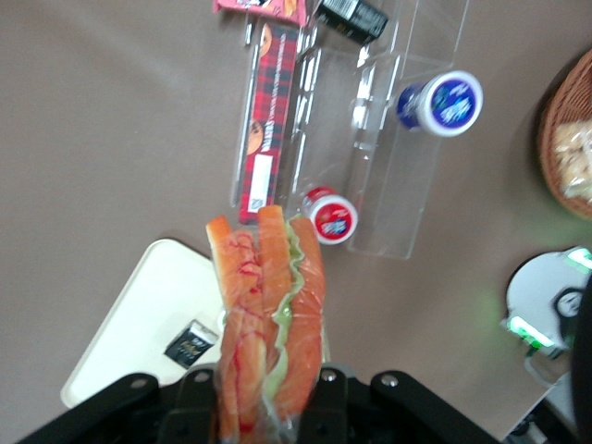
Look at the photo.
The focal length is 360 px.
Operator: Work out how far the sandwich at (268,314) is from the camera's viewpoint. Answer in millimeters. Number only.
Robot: 129
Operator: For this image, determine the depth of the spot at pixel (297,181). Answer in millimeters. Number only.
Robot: 561
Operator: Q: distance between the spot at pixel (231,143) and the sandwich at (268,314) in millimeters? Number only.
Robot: 447
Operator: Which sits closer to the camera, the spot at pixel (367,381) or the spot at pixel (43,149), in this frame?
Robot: spot at pixel (43,149)
